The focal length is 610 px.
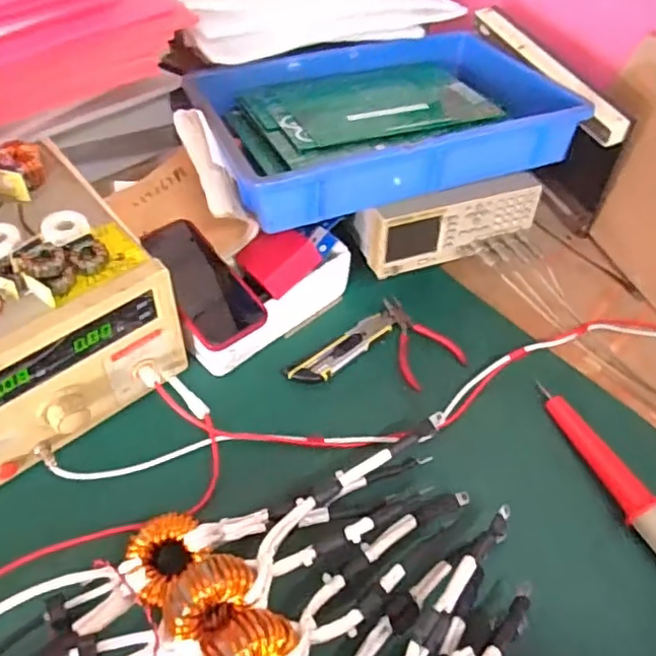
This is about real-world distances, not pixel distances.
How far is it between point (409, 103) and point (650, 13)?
1.072 ft

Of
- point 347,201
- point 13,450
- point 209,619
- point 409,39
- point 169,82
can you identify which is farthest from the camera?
point 409,39

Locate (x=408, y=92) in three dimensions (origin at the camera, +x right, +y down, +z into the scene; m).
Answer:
(0.107, -0.313, 0.813)

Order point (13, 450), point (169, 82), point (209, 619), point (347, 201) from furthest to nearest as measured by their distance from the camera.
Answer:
point (169, 82)
point (347, 201)
point (13, 450)
point (209, 619)

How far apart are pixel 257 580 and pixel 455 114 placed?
0.599 m

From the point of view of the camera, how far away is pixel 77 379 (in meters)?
0.558

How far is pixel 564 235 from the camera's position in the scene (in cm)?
87.0

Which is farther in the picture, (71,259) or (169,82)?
(169,82)

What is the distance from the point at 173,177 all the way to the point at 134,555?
1.397 feet

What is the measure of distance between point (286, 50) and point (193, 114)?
0.590 feet

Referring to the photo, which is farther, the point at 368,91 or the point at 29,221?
the point at 368,91

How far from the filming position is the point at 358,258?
29.86 inches

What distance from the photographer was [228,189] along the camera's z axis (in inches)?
25.81

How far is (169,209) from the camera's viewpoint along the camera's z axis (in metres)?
0.704

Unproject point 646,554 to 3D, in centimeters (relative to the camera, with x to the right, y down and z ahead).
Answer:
(30.4, 21.6, 58.3)

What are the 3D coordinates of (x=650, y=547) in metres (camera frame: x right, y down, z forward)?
(0.306, 0.209, 0.581)

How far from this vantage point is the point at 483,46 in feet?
2.776

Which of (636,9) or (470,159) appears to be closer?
(470,159)

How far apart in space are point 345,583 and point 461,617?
0.109 metres

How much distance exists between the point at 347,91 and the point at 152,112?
0.824 ft

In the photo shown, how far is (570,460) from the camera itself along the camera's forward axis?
651 mm

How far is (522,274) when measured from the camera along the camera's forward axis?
2.399 ft

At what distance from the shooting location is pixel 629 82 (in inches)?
30.57
